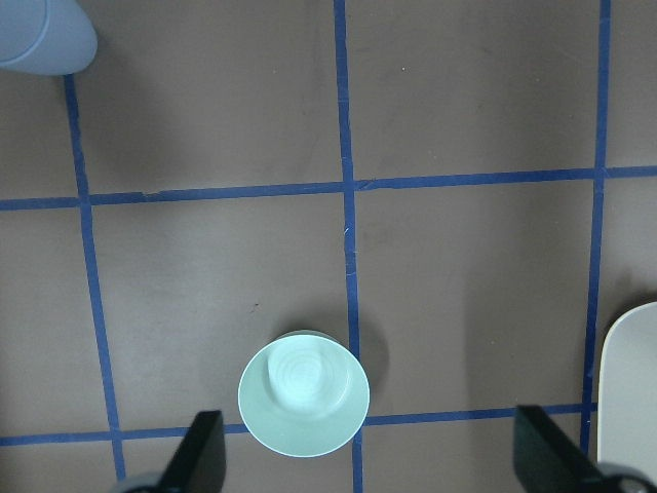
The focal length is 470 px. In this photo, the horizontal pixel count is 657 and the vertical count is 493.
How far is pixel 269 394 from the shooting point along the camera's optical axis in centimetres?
47.1

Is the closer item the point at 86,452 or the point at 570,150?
the point at 570,150

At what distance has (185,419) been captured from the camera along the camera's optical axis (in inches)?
18.88

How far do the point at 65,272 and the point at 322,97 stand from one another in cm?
29.4

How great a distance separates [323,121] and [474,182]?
15.2 centimetres

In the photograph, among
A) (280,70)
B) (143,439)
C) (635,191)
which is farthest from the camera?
(143,439)

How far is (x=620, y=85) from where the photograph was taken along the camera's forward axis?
433 millimetres

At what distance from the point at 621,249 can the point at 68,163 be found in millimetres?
529

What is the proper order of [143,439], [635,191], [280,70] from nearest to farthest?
1. [280,70]
2. [635,191]
3. [143,439]

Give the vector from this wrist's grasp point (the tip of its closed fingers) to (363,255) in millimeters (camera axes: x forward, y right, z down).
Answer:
(295, 17, -49)

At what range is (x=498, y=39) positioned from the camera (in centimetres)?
42.3

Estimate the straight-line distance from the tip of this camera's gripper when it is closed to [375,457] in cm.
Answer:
37.1

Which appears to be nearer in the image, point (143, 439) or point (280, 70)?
point (280, 70)

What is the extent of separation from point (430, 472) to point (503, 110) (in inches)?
14.64

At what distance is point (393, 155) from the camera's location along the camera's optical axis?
43.9cm

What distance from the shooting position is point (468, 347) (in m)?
0.474

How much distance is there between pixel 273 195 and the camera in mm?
443

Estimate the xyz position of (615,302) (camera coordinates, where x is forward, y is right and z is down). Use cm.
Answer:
(46.9, 27.8, 5.9)

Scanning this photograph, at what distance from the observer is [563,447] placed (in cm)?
11.9

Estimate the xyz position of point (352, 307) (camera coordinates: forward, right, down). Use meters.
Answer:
(0.463, 0.017, 0.063)

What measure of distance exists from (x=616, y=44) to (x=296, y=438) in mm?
469

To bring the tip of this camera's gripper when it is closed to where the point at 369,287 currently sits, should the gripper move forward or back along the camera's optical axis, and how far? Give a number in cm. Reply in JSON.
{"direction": "forward", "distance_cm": 30.1}

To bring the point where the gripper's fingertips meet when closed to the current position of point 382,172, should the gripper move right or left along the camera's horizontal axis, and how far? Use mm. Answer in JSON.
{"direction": "right", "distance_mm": 34}

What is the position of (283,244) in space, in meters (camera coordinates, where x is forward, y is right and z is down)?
(0.451, -0.048, 0.002)

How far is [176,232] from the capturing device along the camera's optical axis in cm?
44.6

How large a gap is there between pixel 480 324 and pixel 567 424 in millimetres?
148

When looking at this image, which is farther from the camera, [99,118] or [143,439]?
[143,439]
